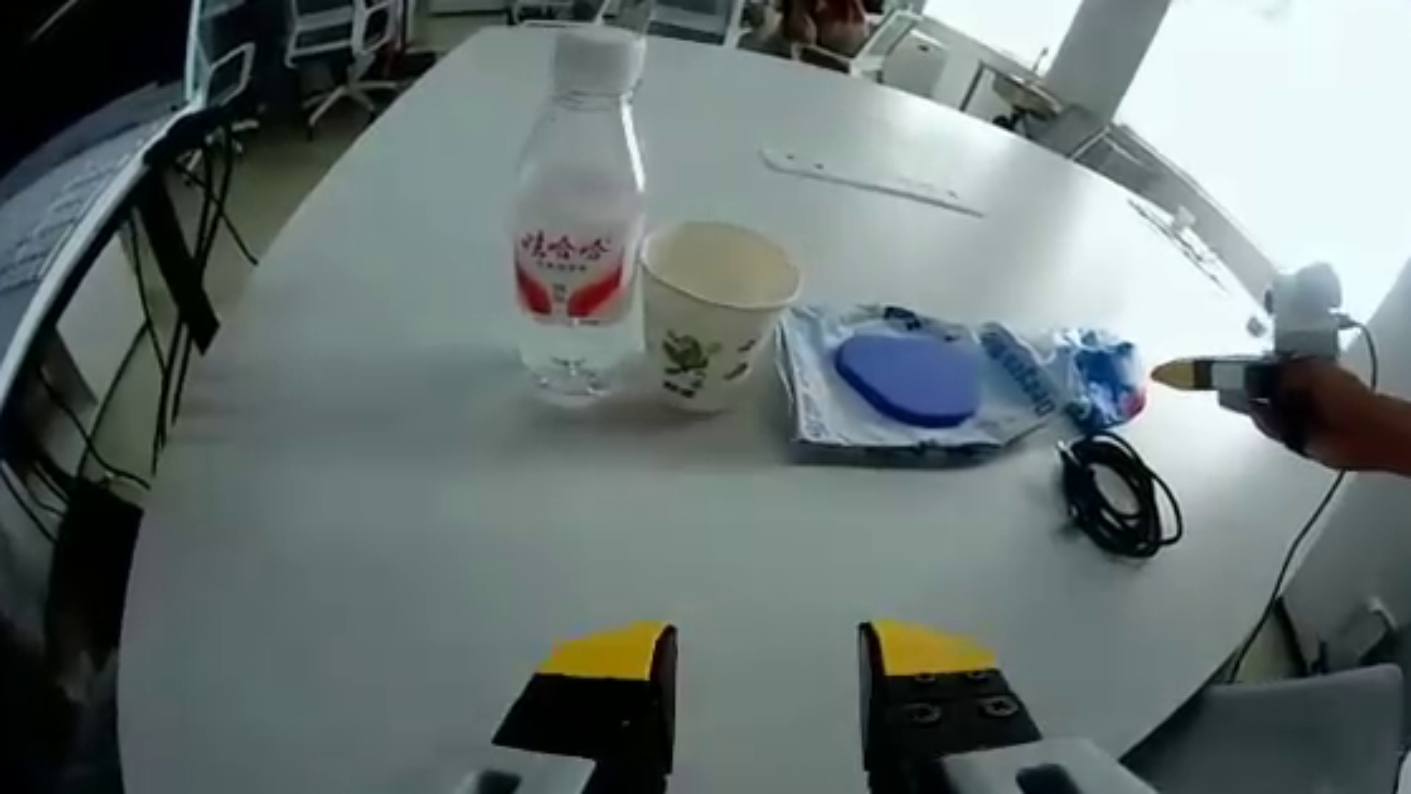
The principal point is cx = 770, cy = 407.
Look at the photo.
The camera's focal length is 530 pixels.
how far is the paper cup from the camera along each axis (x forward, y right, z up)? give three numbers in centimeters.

(21.7, -2.3, 3.6)

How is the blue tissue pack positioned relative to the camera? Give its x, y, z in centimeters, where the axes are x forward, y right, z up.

(39.3, 27.0, 1.7)

